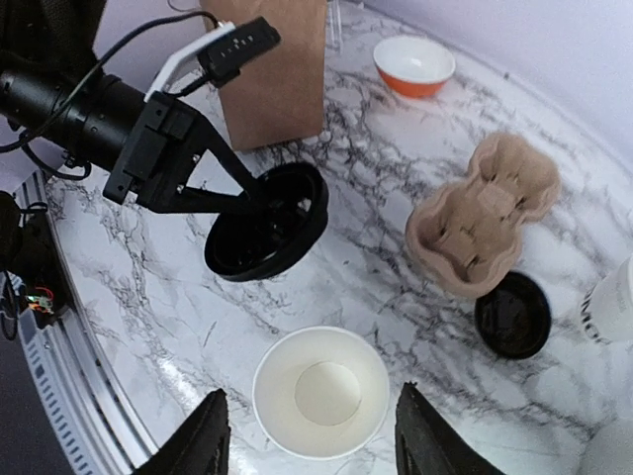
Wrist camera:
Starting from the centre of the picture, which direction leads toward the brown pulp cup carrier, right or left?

Right.

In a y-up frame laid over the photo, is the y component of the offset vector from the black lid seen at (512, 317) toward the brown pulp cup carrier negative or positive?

Positive.

